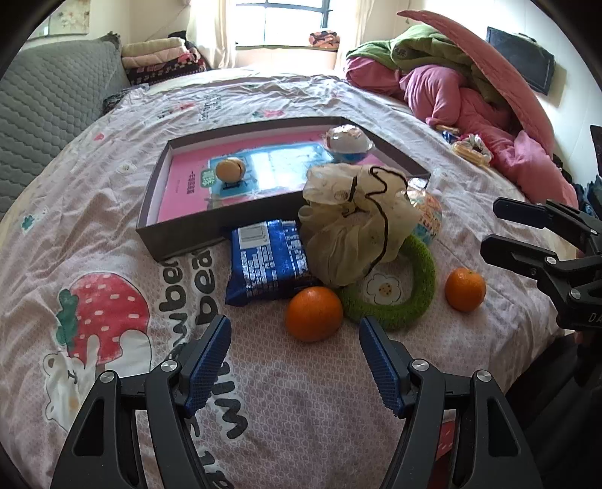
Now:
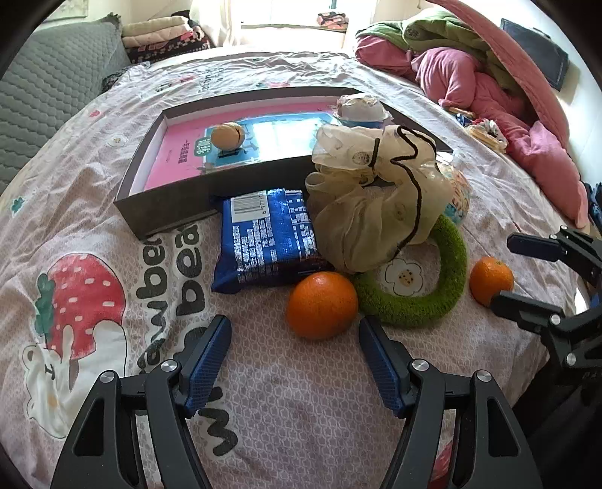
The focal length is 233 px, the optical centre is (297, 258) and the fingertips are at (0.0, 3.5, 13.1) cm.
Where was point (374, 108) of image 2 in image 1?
[358, 140]
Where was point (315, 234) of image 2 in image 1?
[306, 257]
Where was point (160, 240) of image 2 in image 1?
[176, 262]
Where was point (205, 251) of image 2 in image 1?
[217, 272]
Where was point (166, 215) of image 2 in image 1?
[181, 241]
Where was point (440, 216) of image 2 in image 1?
[408, 237]
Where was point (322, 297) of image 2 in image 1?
[312, 306]
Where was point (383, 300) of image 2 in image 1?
[364, 308]
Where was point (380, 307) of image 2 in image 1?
[361, 314]
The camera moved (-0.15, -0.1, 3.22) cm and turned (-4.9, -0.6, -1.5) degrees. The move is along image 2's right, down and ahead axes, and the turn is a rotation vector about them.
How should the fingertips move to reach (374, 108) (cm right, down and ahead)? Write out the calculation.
Same point in image 1: (358, 140)
Lens distortion: too large to triangulate
Depth by eye ~ 19.2 cm
Right of the camera ~ 7.9 cm
Down from the camera ~ -15.3 cm
Offset = (right, down, depth) - fingertips = (7.9, -15.3, 19.2) - (0.0, 3.5, 13.1) = (7.9, -18.8, 6.1) cm
Is that point where the fingertips would close? no
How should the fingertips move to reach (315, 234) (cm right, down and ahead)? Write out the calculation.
Same point in image 1: (306, 257)
Lens distortion: small
With the camera's turn undone = (306, 257) rotated by (4.9, 0.6, 1.5) degrees = (309, 237)
Parallax in x = 309 - 315 = -6 px, too small to triangulate
Depth by eye ~ 12.7 cm
Right of the camera = (x - centre x) * depth / focal length = (315 - 297) * 12.7 / 233 = 1.0 cm
Down from the camera = (y - centre y) * depth / focal length = (234 - 258) * 12.7 / 233 = -1.3 cm
Offset = (right, down, depth) - fingertips = (1.0, -1.3, 12.7) - (0.0, 3.5, 13.1) = (1.0, -4.8, -0.4) cm
Is that point where the fingertips would close? no
